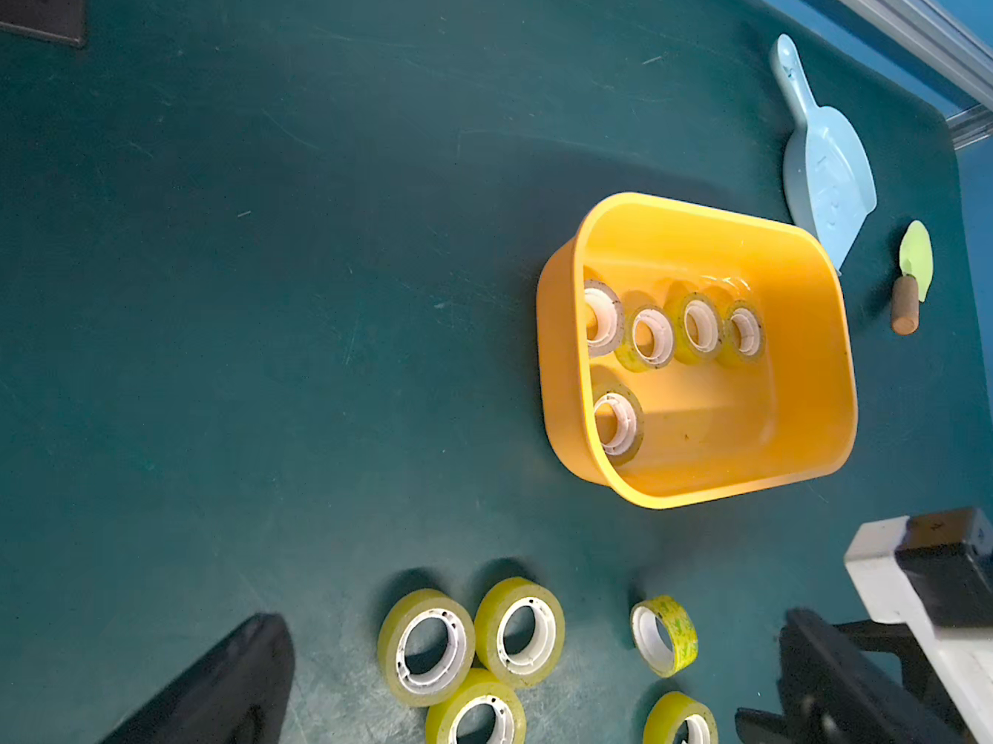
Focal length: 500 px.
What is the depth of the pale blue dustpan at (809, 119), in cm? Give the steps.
True span ≈ 19.8 cm
Edges: (786, 36), (847, 253)
Apparent span = sqrt((847 - 786)^2 + (253 - 36)^2) = 225 px
Depth = focal length * true span / apparent span = 500 * 19.8 / 225 = 44.0 cm
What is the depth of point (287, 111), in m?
0.256
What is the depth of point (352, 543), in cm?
24.3
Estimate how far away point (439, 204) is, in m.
0.289
